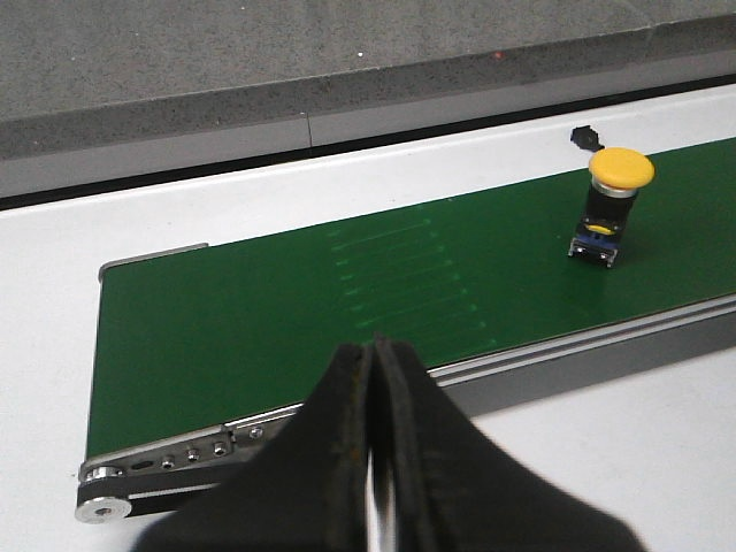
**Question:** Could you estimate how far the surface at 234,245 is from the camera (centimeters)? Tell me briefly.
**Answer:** The z-distance from the camera to the surface at 234,245 is 42.5 cm.

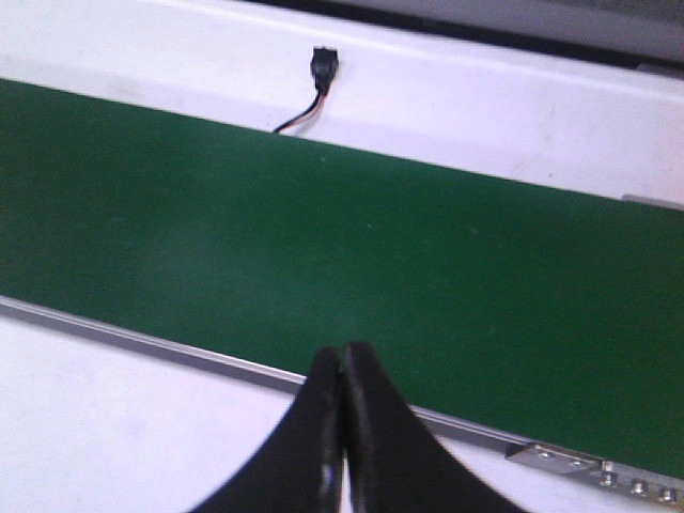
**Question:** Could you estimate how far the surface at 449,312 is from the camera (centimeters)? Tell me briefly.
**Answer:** The z-distance from the camera to the surface at 449,312 is 29.4 cm.

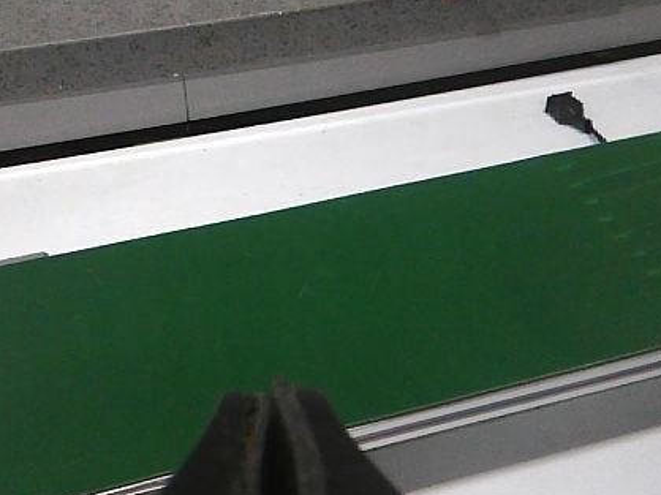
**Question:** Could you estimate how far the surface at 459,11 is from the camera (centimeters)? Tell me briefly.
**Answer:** The z-distance from the camera to the surface at 459,11 is 60.3 cm.

